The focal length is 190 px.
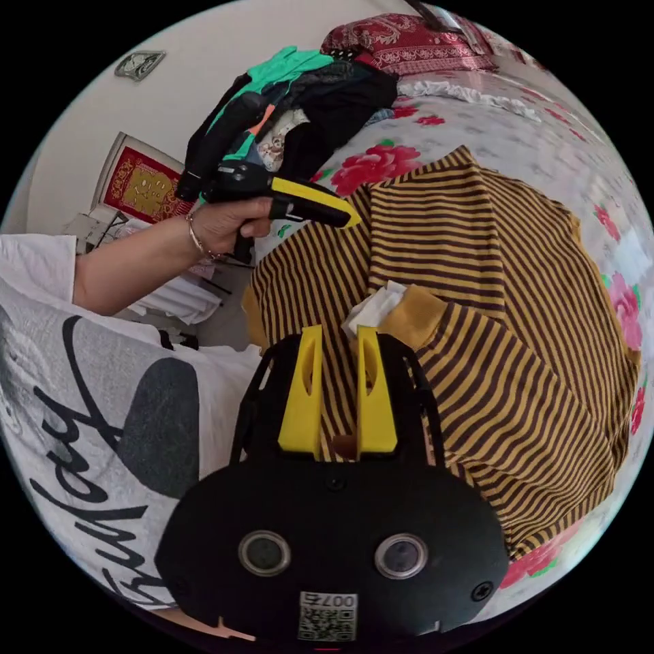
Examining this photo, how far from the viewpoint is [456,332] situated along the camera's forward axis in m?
0.16

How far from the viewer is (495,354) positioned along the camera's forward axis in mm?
143

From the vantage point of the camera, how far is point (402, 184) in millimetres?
226

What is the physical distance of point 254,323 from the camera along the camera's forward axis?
1.067 feet

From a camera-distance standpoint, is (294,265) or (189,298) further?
(189,298)

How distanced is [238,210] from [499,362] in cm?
28.8

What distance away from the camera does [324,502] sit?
39mm

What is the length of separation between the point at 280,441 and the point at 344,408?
161 millimetres

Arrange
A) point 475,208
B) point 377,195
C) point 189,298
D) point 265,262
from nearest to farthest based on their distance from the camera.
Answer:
1. point 475,208
2. point 377,195
3. point 265,262
4. point 189,298

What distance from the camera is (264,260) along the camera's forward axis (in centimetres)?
33.1

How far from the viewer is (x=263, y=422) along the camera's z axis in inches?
2.62

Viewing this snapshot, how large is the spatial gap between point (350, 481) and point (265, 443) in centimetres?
3.3

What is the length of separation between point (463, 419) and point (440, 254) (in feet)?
0.59

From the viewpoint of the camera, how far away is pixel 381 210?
23.7 cm

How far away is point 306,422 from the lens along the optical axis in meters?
0.07

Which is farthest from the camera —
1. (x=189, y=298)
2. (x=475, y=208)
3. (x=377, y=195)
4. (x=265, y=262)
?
(x=189, y=298)

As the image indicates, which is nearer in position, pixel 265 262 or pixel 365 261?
pixel 365 261

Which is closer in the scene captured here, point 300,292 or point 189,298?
point 300,292

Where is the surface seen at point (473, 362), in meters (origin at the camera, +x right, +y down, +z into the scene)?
(0.142, 0.026, 0.155)

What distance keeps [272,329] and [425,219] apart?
272 millimetres

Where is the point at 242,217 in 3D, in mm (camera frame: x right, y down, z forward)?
(-83, -113, 152)

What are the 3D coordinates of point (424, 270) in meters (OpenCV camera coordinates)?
(0.109, -0.074, 0.196)

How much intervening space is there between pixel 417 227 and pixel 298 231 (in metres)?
0.20
